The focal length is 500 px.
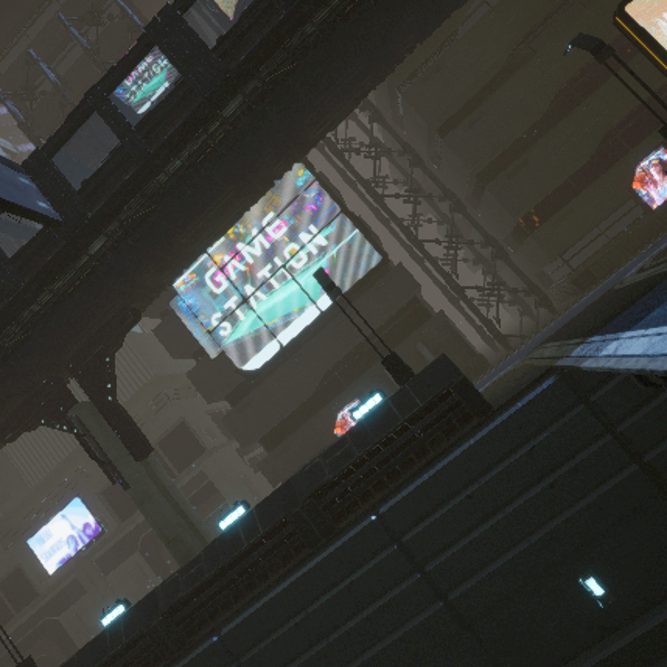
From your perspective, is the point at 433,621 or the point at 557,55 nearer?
the point at 433,621

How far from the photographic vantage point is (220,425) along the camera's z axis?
112 feet

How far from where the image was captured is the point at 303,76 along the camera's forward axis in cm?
1574

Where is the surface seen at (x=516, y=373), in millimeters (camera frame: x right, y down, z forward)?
(5810, 1356, 15883)

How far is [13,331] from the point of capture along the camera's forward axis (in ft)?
53.4

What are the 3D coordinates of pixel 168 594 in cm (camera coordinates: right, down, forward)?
(-519, 824, 1489)

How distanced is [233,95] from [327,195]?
9702 mm

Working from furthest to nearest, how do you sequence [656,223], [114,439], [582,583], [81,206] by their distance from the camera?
[656,223]
[114,439]
[81,206]
[582,583]

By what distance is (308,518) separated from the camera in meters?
13.9

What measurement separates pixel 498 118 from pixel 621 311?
46.5 feet

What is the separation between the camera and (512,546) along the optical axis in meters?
12.4

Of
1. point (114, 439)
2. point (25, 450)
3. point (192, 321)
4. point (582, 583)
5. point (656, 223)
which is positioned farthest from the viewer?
point (25, 450)

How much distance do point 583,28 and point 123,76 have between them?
64.2ft

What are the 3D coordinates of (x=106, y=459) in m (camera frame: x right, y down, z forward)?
(-8.27, 4.63, 17.58)

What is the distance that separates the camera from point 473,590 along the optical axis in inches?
490

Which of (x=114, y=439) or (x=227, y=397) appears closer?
(x=114, y=439)

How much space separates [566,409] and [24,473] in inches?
1348

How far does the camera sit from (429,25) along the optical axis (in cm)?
1844

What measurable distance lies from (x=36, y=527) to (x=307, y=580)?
2750 cm

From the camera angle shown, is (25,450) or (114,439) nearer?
(114,439)

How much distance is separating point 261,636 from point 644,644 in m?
9.80

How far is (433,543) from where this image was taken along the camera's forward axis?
12693 millimetres

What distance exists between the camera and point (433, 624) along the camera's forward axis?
12.6 m
